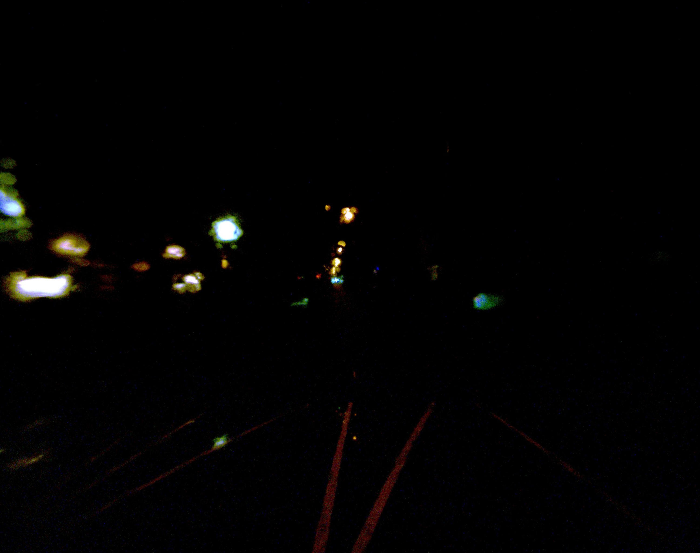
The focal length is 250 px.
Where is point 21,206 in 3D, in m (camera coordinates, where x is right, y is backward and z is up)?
(-8.93, -6.66, 1.98)

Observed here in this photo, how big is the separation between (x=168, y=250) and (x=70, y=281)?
102 inches

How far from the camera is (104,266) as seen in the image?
8167 mm

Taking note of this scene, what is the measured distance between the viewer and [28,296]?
264 inches

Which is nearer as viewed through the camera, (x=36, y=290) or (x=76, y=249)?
(x=36, y=290)

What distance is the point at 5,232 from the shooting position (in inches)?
255

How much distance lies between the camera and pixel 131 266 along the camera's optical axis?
864cm

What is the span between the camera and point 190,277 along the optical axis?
950 cm

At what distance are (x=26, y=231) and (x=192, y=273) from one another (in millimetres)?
4059

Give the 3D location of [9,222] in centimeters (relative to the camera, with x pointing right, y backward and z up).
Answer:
(-910, -655, 151)

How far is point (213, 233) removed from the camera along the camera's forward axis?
33.9 ft

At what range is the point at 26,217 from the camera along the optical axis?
6.72m

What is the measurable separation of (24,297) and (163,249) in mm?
3426

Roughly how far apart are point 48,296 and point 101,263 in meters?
1.54

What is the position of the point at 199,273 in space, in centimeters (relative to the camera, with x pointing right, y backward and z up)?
(-600, -971, 21)

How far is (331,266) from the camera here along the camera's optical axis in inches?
2281

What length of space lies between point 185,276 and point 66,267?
2994 mm

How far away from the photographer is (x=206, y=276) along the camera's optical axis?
33.1 feet

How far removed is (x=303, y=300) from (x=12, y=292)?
367 inches
